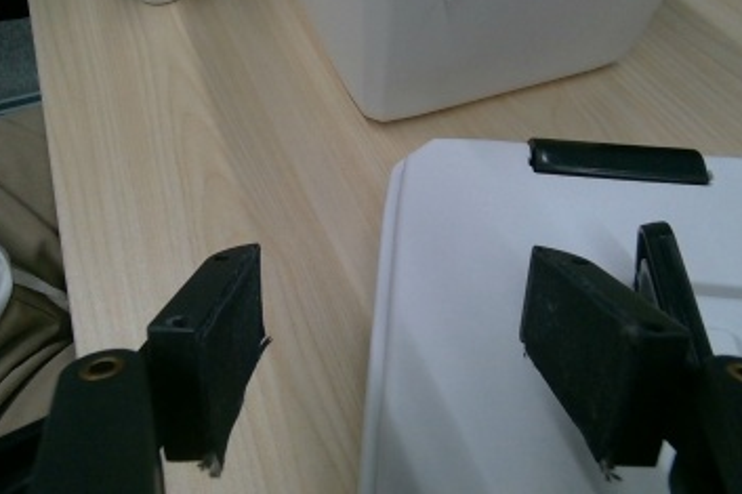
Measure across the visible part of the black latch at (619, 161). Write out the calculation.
Physical size ≈ 6.7 cm
Edge pixels: (529, 155), (705, 167)
Apparent size = √((705 − 529)² + (167 − 155)²) = 176 px
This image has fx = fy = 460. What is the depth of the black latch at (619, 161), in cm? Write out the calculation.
Distance from the camera = focal length × physical size / apparent size = 460 × 6.7 / 176 = 17.5 cm
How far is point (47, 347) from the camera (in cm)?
28.1
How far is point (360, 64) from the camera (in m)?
0.202
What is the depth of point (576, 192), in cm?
17.3
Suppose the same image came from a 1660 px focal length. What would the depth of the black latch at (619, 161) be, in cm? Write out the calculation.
Distance from the camera = focal length × physical size / apparent size = 1660 × 6.7 / 176 = 63.2 cm
